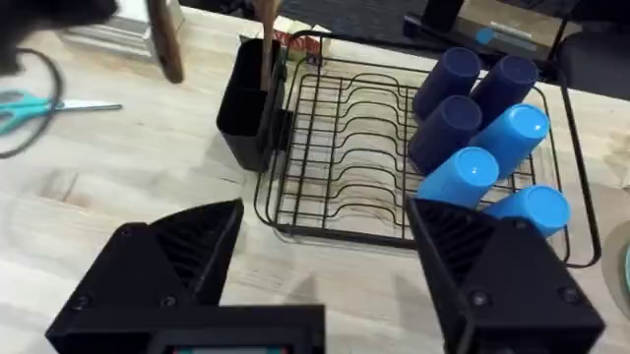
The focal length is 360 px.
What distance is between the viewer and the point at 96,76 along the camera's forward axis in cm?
59.8

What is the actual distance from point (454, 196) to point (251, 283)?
0.28m

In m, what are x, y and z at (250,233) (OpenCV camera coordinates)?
(-0.095, 0.086, 0.495)

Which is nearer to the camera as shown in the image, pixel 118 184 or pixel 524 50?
pixel 118 184

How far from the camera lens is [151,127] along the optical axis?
56.1cm

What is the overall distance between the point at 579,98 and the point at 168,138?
68.8 cm

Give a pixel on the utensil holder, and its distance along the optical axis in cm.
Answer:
(246, 108), 48.2 cm

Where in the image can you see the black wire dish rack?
[344,156]

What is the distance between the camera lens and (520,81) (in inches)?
18.49

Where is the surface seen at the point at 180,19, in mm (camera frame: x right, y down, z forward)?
(-251, -275, 648)

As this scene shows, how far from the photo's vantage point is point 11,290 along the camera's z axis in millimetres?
452

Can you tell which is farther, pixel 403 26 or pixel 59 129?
pixel 403 26

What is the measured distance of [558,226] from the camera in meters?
0.39

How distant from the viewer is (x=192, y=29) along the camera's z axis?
65.2 cm

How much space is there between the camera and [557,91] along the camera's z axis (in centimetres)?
62.1

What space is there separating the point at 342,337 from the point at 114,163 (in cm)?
40.5

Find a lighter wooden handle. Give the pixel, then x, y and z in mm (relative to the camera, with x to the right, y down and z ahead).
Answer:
(267, 47), at (-69, -163, 473)

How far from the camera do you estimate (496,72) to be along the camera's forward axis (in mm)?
484

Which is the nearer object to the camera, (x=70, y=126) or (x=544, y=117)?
(x=544, y=117)

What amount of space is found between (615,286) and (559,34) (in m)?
1.11
